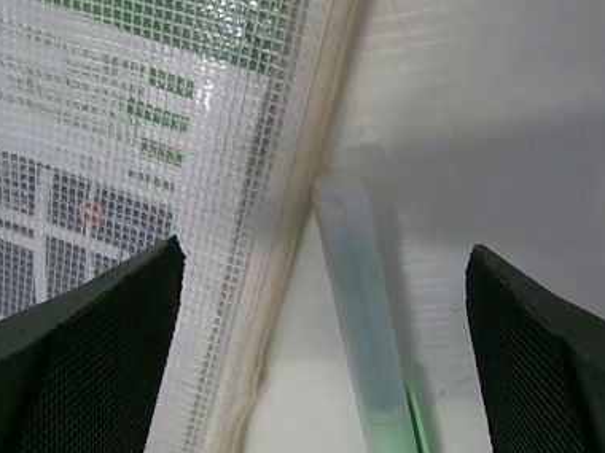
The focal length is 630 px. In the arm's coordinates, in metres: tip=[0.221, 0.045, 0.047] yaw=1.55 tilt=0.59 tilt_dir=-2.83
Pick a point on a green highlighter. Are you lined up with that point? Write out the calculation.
Green highlighter: at (387, 407)
Spot straight below the gripper: (346, 212)
Error right in the image ≈ 0.014 m
Error up in the image ≈ -0.064 m
Image right, in the arm's axes = (cos(yaw), sin(yaw)) = (cos(1.55), sin(1.55)) = (0.021, 1.000)
Image up, in the arm's axes = (-sin(yaw), cos(yaw)) = (-1.000, 0.021)
Move = error right * image right + error up * image up = 0.014 * (0.021, 1.000) + (-0.064) * (-1.000, 0.021) = (0.064, 0.013) m
Goal = tip + move = (0.221, 0.045) + (0.064, 0.013) = (0.285, 0.058) m
Length of the move = sqrt(0.064^2 + 0.013^2) = 0.065 m
Lined up (within 0.02 m)? 0.065 >= 0.02, so no
